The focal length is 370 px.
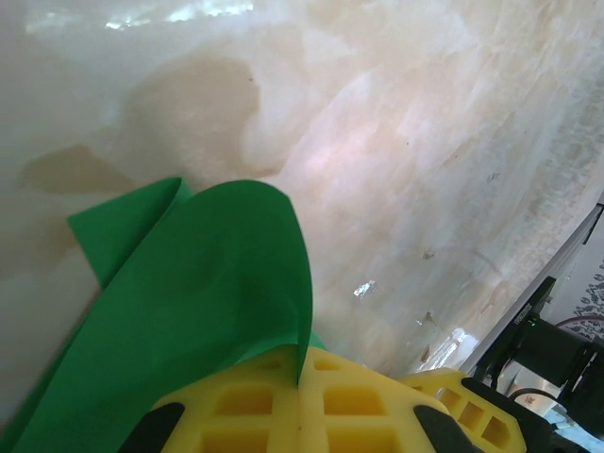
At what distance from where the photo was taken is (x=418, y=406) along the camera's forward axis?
6.4cm

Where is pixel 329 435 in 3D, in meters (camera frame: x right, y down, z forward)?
(0.005, 0.032, 0.057)

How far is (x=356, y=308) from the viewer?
13.7 cm

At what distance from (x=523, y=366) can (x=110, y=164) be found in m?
0.55

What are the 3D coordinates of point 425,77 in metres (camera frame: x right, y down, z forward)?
(0.037, -0.043, 0.104)

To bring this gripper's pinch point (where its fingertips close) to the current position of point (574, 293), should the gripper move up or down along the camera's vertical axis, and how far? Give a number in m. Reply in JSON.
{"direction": "down", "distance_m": 0.088}

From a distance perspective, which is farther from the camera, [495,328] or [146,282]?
[495,328]

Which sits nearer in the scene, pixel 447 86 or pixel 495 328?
pixel 447 86

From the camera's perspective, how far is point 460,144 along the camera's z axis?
13.9 cm

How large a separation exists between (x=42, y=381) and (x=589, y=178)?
482 mm

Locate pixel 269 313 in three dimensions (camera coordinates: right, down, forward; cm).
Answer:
(-0.7, 2.2, 9.9)

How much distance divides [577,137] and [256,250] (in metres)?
0.29

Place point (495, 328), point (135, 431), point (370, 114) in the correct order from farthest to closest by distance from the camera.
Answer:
1. point (495, 328)
2. point (370, 114)
3. point (135, 431)

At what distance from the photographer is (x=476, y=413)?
0.531 feet

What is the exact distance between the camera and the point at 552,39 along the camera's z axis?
157 millimetres

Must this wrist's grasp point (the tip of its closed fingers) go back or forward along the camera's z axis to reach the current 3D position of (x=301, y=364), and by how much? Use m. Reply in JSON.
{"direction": "back", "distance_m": 0.019}

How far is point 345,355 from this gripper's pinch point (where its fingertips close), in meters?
0.06

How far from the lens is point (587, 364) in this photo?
14.61 inches

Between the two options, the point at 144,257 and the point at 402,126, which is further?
the point at 402,126

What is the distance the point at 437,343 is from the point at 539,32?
18.1cm

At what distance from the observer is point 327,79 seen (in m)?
0.08

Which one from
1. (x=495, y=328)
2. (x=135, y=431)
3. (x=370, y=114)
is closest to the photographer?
(x=135, y=431)

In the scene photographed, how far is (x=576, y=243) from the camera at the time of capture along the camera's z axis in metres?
0.56

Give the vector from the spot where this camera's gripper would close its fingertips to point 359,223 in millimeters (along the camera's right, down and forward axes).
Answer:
(18, -36, 20)

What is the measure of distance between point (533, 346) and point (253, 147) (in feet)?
1.52

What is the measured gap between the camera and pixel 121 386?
0.254 ft

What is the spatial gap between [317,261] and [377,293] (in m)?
0.05
